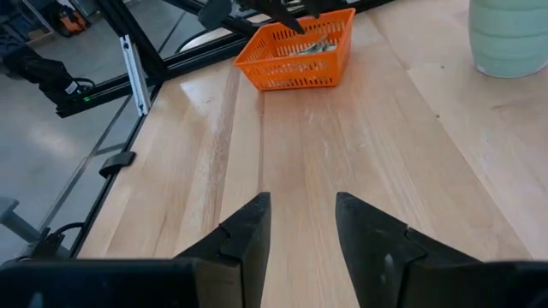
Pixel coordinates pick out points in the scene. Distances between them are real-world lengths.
dist point (x=76, y=173) to point (x=312, y=162): 239.9 cm
point (x=38, y=66) camera distance: 55.2 cm
point (x=76, y=173) distance from viewpoint: 210.8 cm
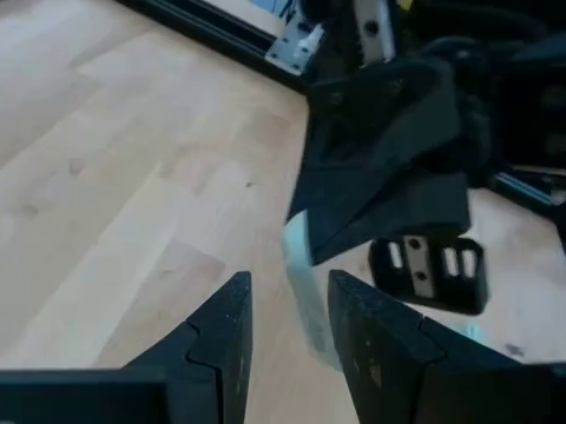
dist point (x=278, y=84) to point (x=467, y=305): 37.4 cm
point (x=278, y=84) camera distance: 48.8 cm
point (x=467, y=305) distance from viewpoint: 19.2 cm
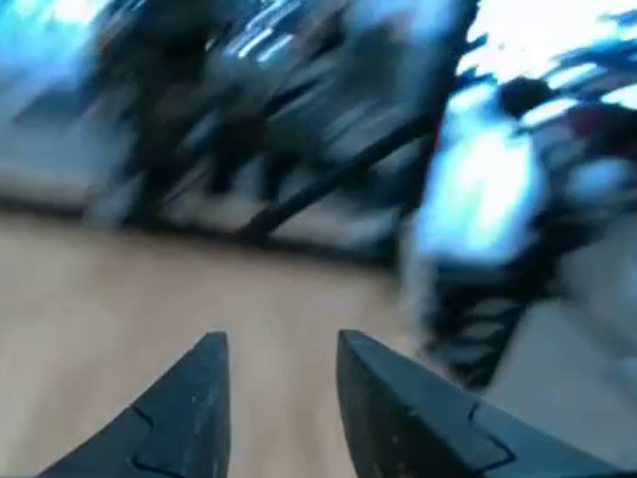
dist point (x=163, y=447) to point (x=473, y=380): 65.5 cm
point (x=163, y=447) camera distance: 6.1 cm
point (x=442, y=321) distance from viewpoint: 76.7 cm
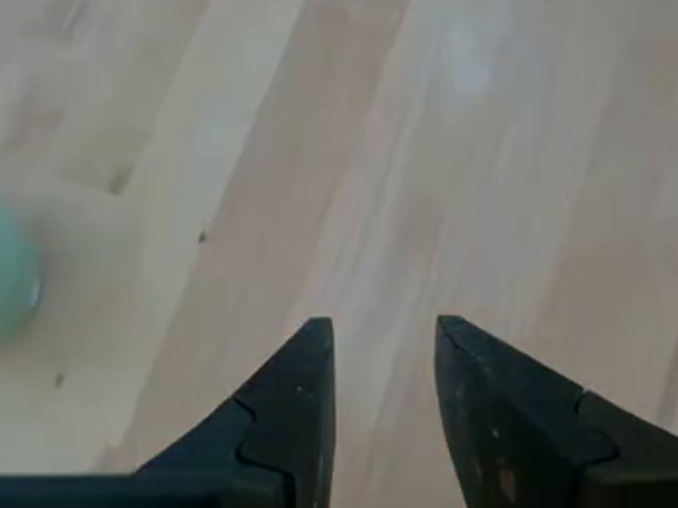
dist point (x=423, y=354) to point (x=25, y=127): 21.6 cm
point (x=450, y=203) camera distance: 24.9 cm
point (x=597, y=437) distance from viewpoint: 6.5 cm
